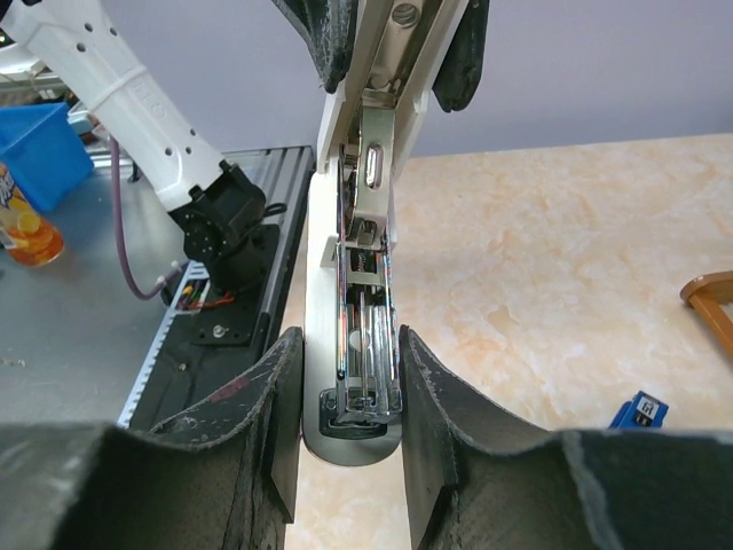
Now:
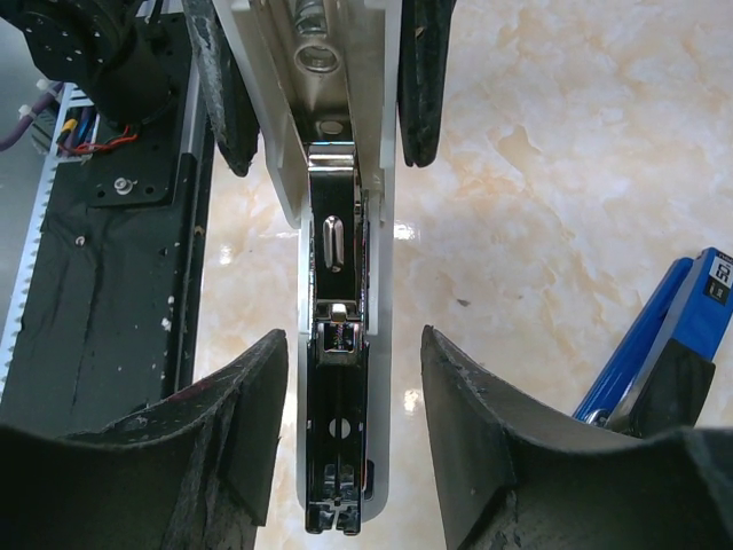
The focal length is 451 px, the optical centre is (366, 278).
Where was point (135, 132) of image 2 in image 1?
[233, 296]
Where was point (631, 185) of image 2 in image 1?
[586, 348]
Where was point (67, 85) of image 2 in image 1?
[190, 264]
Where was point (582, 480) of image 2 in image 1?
on the gripper
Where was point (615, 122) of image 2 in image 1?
[573, 304]
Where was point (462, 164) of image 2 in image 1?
[461, 329]
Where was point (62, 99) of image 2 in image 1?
[184, 273]
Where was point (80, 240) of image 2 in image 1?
[182, 366]
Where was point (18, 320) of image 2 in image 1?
[127, 421]
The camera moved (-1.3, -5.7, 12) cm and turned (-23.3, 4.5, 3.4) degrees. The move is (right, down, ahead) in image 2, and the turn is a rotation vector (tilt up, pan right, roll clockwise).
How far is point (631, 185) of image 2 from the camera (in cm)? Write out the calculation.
Same point in image 1: (586, 348)
Lens distortion: small
Corrected for the turn = (586, 348) rotated by (23.3, -4.5, -3.4) degrees = (547, 150)
Parallax in x = 547 - 631 = -84 px
Pixels from centre = 547 - 366 = 181 px
Depth = (focal length × move right - pixels from centre × move ahead) / parallax = (451 × (-1.3) - 181 × 12) / (-84) = (-586.3 - 2172) / (-84) = -2758.3 / (-84) = 32.8 cm
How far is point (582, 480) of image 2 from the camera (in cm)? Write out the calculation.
Same point in image 1: it moves with the camera, so can't triangulate
Depth by eye ≈ 4.7 cm
